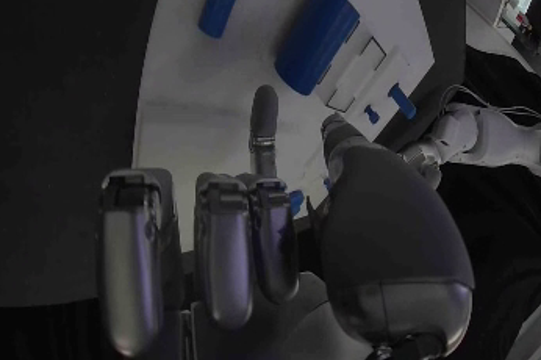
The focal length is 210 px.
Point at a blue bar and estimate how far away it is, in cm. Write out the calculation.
Pixel: (327, 19)
Edges: (294, 24), (336, 52)
Span in the image = √((336 − 294)² + (52 − 24)²) = 50 px
Actual span ≈ 3.1 cm
Depth = focal length × actual span ÷ span in the image = 210 × 3.1 ÷ 50 = 13.0 cm
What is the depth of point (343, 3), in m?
0.114
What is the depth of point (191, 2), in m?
0.093
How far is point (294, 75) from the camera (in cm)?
13.6
